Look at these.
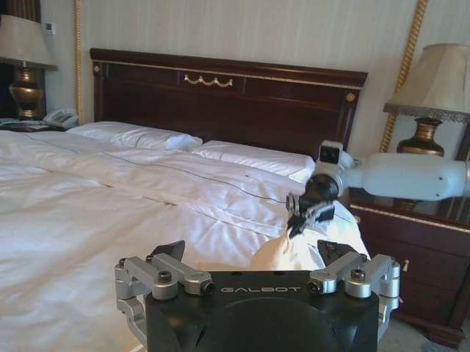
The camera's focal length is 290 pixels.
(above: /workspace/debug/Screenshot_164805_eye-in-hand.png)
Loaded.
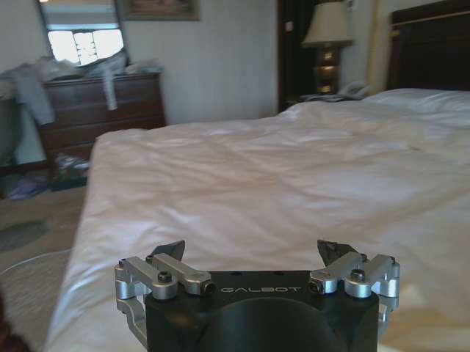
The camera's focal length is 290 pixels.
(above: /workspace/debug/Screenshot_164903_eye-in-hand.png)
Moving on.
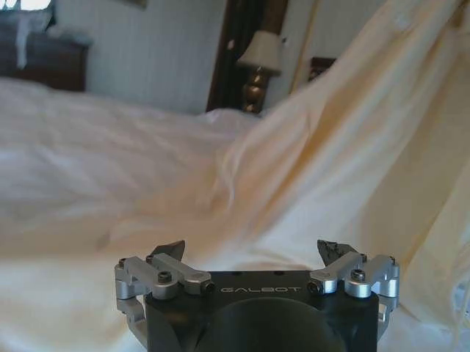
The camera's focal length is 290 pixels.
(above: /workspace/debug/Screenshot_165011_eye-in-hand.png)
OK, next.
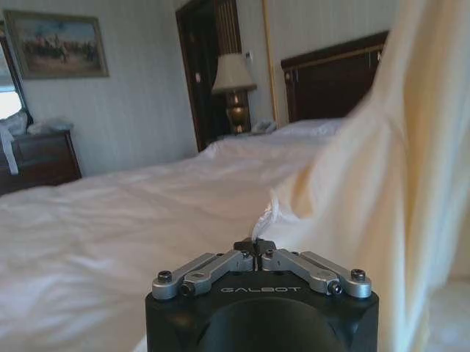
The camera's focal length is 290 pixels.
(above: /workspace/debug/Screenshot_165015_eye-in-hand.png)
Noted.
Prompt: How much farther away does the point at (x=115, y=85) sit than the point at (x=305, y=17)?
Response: 1.08 m

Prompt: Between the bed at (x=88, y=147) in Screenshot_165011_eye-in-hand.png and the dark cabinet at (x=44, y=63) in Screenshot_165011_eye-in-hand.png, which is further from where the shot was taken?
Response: the dark cabinet

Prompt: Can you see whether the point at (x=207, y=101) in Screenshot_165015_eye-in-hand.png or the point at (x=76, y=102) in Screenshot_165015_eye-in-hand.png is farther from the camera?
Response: the point at (x=207, y=101) in Screenshot_165015_eye-in-hand.png

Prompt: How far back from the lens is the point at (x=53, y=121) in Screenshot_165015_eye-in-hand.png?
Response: 2.64 m

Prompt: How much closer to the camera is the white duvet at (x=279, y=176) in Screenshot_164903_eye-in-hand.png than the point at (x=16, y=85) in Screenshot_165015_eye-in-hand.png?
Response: 1.90 m

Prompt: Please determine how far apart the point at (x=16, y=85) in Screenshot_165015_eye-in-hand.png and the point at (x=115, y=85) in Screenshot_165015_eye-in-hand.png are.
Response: 0.93 m

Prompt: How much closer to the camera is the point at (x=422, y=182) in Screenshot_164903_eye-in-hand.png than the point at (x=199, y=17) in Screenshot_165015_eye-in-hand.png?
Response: 2.87 m

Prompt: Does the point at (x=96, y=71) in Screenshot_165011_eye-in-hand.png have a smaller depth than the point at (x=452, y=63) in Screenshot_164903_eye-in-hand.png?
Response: no

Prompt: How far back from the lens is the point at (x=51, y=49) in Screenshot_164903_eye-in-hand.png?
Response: 2.76 m

